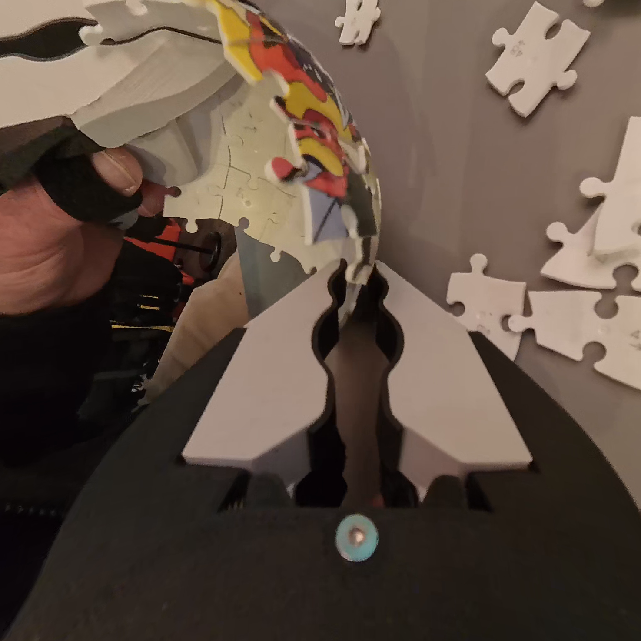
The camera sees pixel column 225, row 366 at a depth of 0.086 m.
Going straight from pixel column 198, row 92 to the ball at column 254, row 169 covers 0.044 m.
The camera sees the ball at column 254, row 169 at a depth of 0.160 m.
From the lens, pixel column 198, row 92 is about 0.118 m away.
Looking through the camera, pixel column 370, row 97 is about 0.174 m away.
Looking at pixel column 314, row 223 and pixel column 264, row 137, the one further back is pixel column 264, row 137.
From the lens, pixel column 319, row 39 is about 0.220 m away.
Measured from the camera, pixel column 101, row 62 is 0.112 m away.
